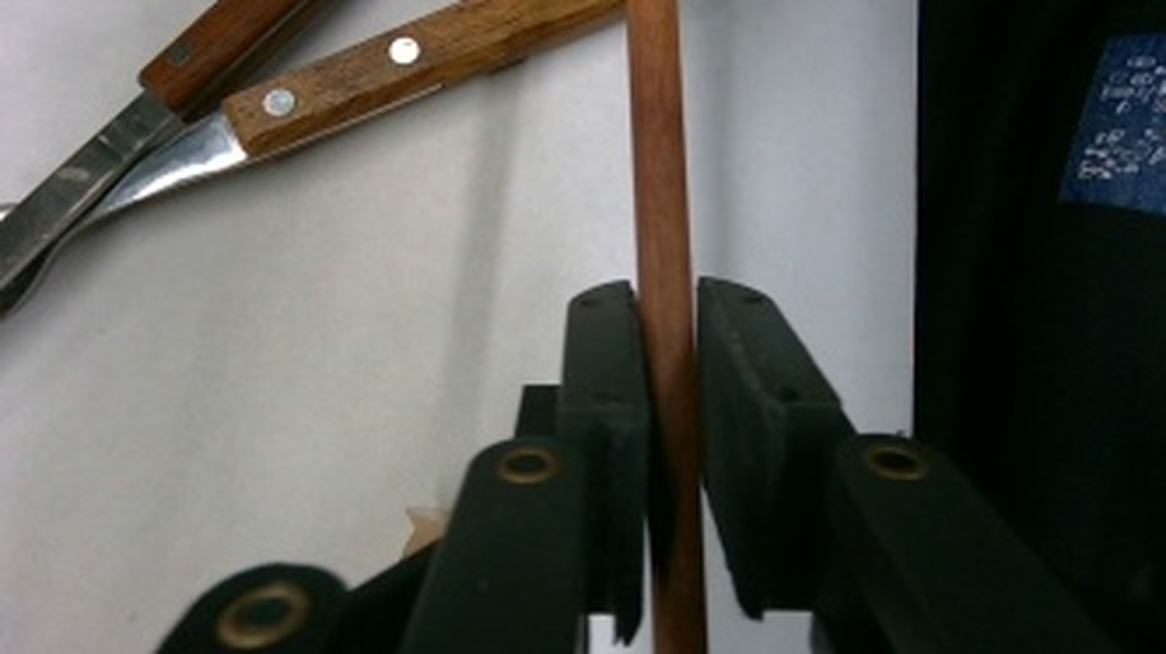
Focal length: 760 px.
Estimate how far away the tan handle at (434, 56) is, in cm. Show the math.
Actual size ≈ 1.3 cm
Endpoints: (421, 24), (446, 85)
Size in pixels = √((446 - 421)² + (85 - 24)²) = 66 px
Depth = focal length × actual size / size in pixels = 760 × 1.3 / 66 = 15.0 cm
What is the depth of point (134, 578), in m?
0.14
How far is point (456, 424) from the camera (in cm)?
14.7
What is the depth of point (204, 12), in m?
0.17
